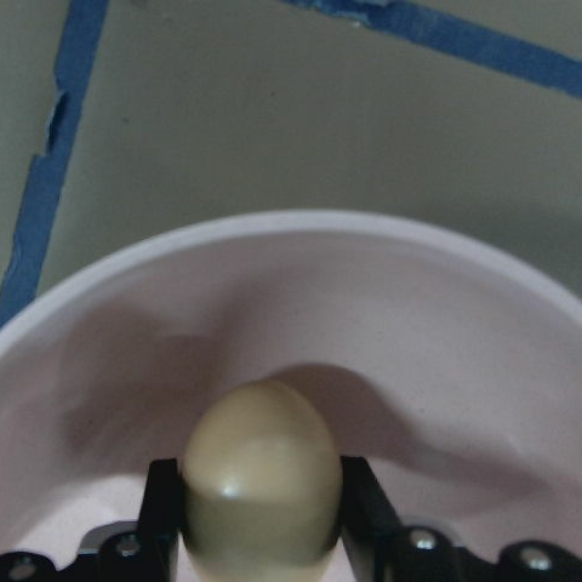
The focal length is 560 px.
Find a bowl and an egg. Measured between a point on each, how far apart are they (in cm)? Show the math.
Bowl: at (445, 360), depth ≈ 14.2 cm
Egg: at (262, 467), depth ≈ 13.4 cm
Gap in the image plane ≈ 5.3 cm
Depth gap = 14.2 - 13.4 = 0.8 cm
Straight-line distance = sqrt(gap in the image plane^2 + depth gap^2) = sqrt(5.3^2 + 0.8^2) = 5.4 cm
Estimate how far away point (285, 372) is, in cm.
15.6
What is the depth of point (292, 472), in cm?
13.4
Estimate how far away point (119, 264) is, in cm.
12.3
